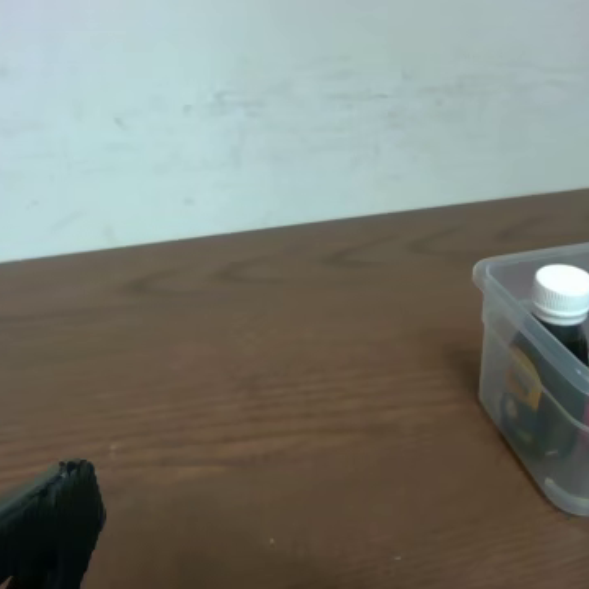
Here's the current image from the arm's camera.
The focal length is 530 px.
- the dark bottle at (537, 424) left-right offset (millimeters): right: 108
- the dark bottle at (537, 424) depth from viewpoint (millimeters): 285
